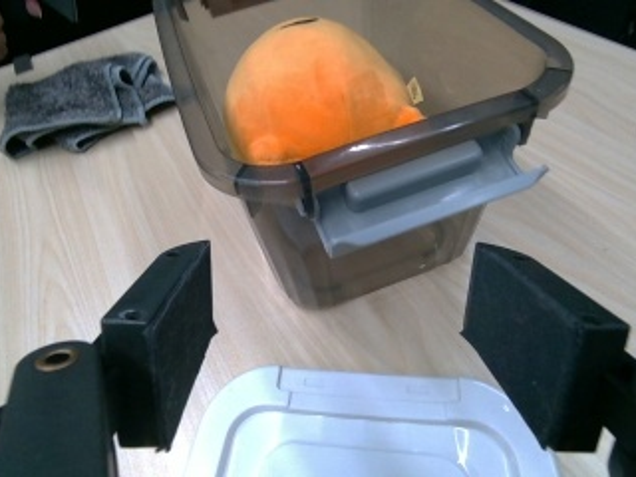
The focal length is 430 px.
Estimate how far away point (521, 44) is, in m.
0.19
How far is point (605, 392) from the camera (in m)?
0.07
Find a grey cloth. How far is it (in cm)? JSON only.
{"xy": [98, 98], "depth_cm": 41.1}
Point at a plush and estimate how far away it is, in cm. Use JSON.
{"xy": [317, 94], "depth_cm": 23.9}
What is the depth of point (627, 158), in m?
0.31
